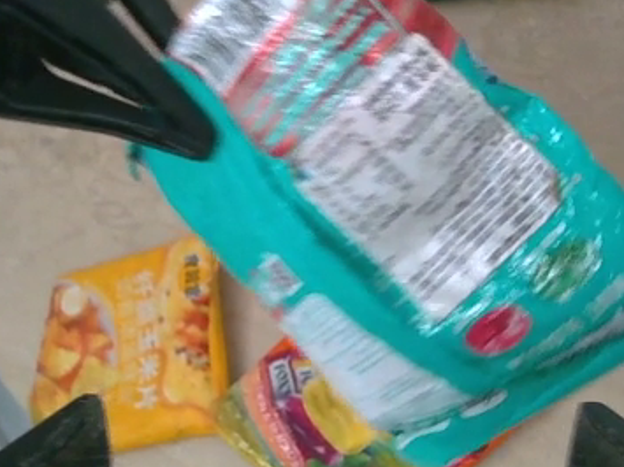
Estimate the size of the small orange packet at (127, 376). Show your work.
Real span ≈ 12.4 cm
Opposite edges: (116, 261), (134, 446)
Span in pixels = sqrt((134 - 116)^2 + (446 - 261)^2) = 186 px
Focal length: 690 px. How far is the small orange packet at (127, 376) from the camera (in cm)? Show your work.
Depth = focal length * real span / span in pixels = 690 * 12.4 / 186 = 46.0 cm
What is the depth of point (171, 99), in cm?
18.6
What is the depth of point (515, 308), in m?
0.168
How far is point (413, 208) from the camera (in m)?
0.174
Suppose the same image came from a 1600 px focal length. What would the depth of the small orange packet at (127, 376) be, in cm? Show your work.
Depth = focal length * real span / span in pixels = 1600 * 12.4 / 186 = 106.7 cm
